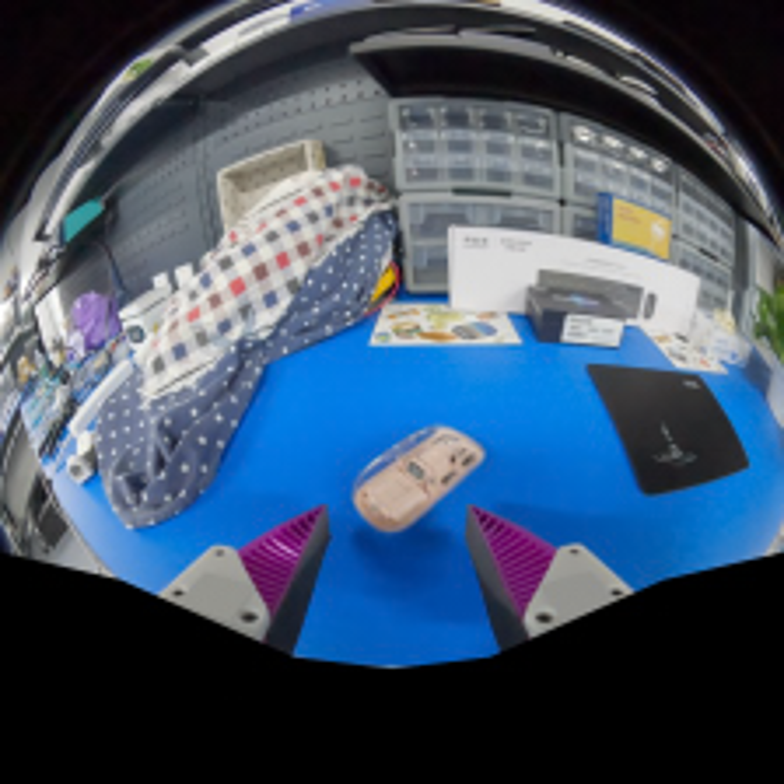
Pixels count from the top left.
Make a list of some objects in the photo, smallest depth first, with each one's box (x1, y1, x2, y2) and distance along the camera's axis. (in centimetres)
1. transparent beige computer mouse: [354, 427, 486, 532]; 23.0 cm
2. blue polka dot cloth: [94, 210, 396, 528]; 23.6 cm
3. small black box: [525, 287, 626, 346]; 36.9 cm
4. clear plastic drawer cabinet: [564, 206, 598, 242]; 39.8 cm
5. white box: [448, 228, 700, 336]; 43.5 cm
6. clear plastic drawer cabinet: [399, 192, 560, 294]; 46.1 cm
7. sticker sheet: [371, 301, 522, 346]; 46.9 cm
8. woven beige basket: [217, 140, 326, 231]; 56.3 cm

